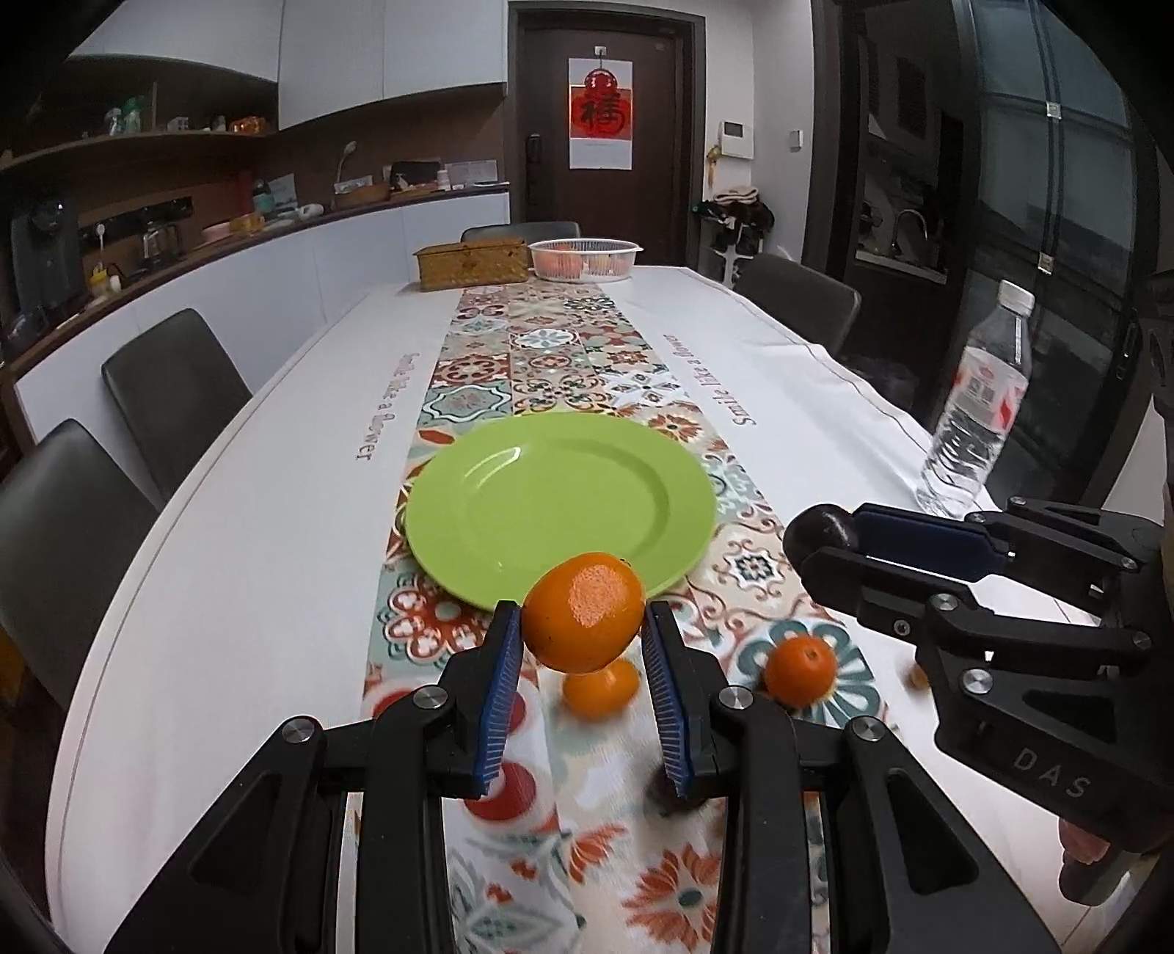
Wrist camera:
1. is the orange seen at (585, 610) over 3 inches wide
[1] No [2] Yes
1
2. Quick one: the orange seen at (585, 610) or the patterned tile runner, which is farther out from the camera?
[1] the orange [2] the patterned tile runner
2
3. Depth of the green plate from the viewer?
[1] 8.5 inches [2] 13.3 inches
2
